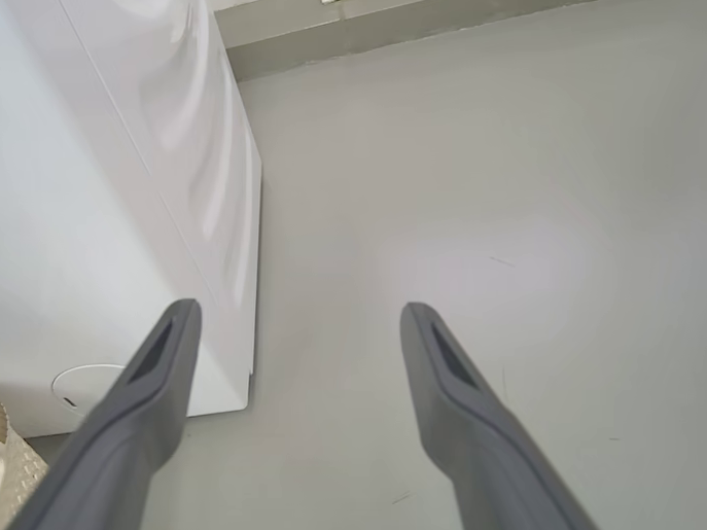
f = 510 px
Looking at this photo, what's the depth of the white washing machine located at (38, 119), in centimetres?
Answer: 23.7
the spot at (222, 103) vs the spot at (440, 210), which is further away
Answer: spot at (440, 210)
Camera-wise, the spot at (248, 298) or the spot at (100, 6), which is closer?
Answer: spot at (100, 6)
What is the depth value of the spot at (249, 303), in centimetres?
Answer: 53.4
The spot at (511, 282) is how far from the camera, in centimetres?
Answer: 55.0
